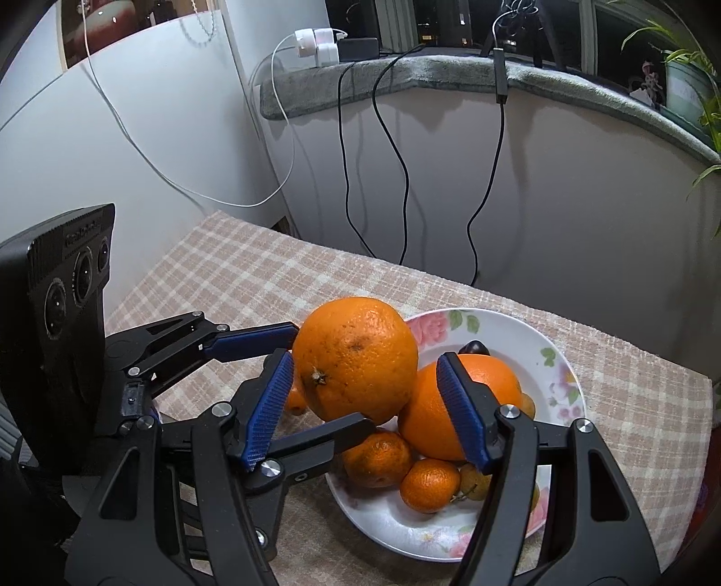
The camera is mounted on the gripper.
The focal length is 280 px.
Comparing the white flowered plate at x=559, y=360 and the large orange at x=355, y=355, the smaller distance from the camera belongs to the large orange.
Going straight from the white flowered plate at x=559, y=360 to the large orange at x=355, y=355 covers 15 centimeters.
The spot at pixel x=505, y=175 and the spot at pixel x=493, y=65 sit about 15 centimeters from each other.
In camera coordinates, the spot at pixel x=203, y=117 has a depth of 37 centimeters.
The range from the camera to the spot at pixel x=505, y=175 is 31 centimeters.
